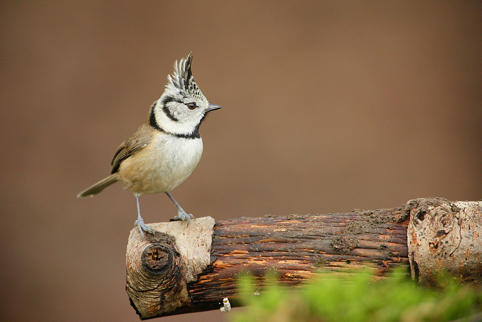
**Question:** How broad is the bird near (162,144) in metres? Digits only.
**Answer:** 0.044

**Question:** Let me know the depth of the bird near (162,144). I need it in metres. Digits only.
**Answer:** 0.341

**Question:** The bird near (162,144) — real length in metres? Digits only.
**Answer:** 0.117

